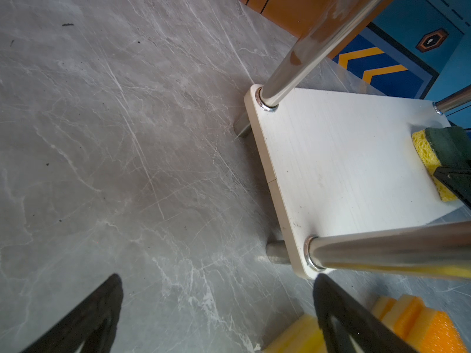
Is the sponge seen at (444, 146) leftward or rightward of the gripper?
right
find the forward offset of the sponge seen at (444, 146) from the fingertips along the approach axis
Give it in cm. No need to be exact. Number only.
24
